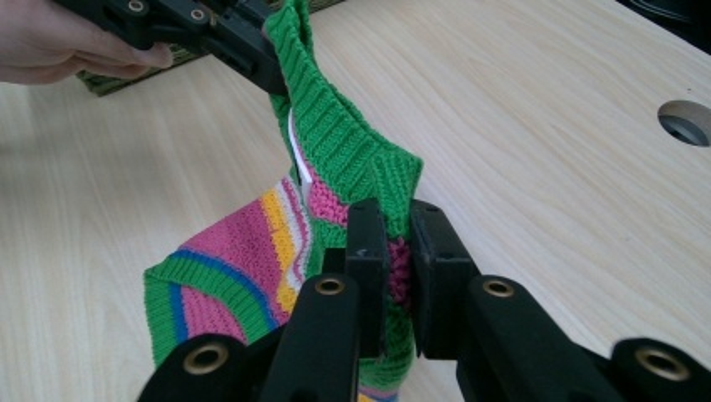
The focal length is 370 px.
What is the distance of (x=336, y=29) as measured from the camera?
1.197ft

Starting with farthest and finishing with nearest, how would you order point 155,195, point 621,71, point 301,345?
point 621,71 > point 155,195 > point 301,345

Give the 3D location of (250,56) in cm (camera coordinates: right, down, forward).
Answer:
(-4.5, -6.3, 15.7)

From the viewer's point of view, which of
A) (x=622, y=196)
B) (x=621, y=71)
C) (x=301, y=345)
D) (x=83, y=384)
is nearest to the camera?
(x=301, y=345)

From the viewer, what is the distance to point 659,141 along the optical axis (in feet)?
0.910

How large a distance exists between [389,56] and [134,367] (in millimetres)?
316

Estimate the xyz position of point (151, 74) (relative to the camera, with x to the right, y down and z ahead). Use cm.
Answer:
(-19.5, -12.3, 34.9)

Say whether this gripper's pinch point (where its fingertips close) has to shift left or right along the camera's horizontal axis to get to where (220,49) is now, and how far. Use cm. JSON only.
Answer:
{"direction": "left", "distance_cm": 6.6}

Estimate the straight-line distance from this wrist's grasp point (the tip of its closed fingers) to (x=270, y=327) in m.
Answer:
0.139

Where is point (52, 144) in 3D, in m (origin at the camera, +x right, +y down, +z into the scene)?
(-0.261, -0.050, 0.313)

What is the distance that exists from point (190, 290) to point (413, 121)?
21.0 cm

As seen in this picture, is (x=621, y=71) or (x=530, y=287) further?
(x=621, y=71)

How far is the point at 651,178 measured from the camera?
263 millimetres

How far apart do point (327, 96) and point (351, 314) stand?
8.3 centimetres

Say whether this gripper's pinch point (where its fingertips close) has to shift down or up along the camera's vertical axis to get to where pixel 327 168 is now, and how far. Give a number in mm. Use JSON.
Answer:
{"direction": "up", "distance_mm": 20}

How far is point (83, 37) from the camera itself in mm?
158

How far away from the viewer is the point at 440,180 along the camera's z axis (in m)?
0.273

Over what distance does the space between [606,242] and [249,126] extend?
0.926 ft

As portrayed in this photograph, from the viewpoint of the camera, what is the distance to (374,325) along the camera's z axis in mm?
75

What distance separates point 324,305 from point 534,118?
29.1 cm

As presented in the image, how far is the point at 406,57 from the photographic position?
0.339m

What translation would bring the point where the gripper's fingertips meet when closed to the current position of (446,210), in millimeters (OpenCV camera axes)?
(57, -2, 148)

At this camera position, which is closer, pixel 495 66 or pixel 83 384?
pixel 83 384

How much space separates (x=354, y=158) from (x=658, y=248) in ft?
0.778

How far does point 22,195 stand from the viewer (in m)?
0.289

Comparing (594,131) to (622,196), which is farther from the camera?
(594,131)

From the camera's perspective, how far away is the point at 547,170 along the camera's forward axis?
0.891 feet
